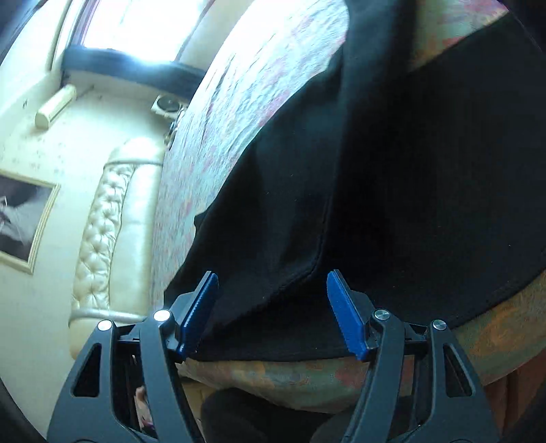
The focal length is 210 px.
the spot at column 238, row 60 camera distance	520 millimetres
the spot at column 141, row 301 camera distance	1053 millimetres
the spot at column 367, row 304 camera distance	80 millimetres
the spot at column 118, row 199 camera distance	1324 millimetres
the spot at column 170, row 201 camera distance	896 millimetres
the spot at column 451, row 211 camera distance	84 millimetres
